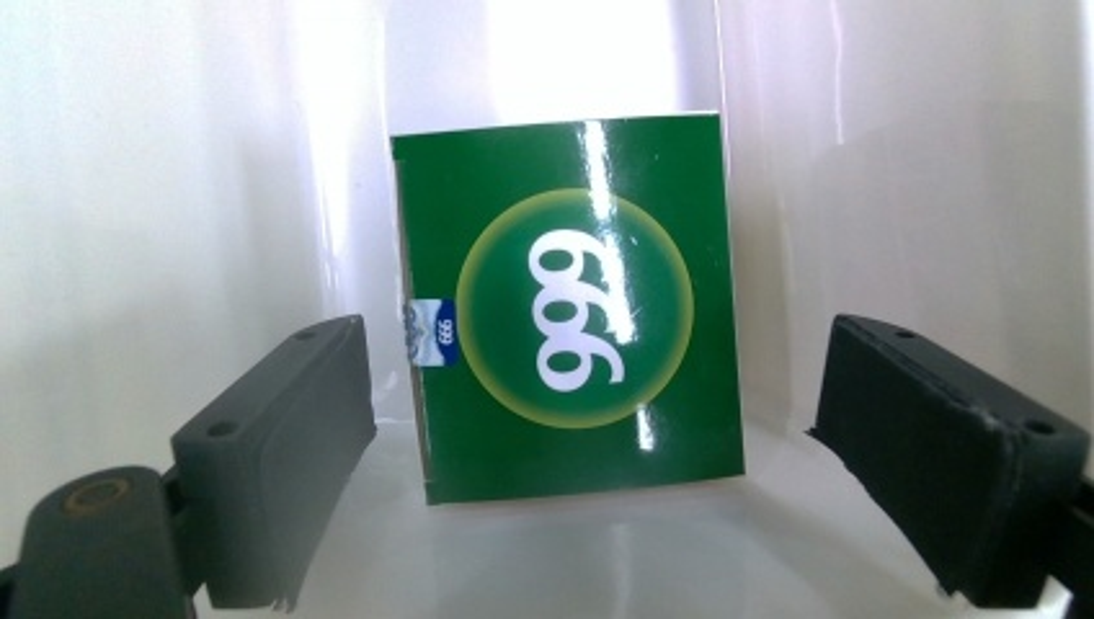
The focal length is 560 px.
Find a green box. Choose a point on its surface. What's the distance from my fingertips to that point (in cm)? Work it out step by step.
Where the fingertips would meet: at (590, 341), depth ~ 11.2 cm
Green box: at (571, 341), depth ~ 12.7 cm
Ahead = object depth - fingertip depth = 12.7 - 11.2 = 1.5 cm
Right of the fingertips ~ -0.3 cm
Down from the fingertips ~ 0.1 cm
Total distance = sqrt(ahead**2 + right**2 + down**2) = sqrt(1.5**2 + (-0.3)**2 + 0.1**2) = 1.5 cm
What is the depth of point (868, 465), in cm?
8.6
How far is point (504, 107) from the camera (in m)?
0.217
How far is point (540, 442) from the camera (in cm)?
12.8
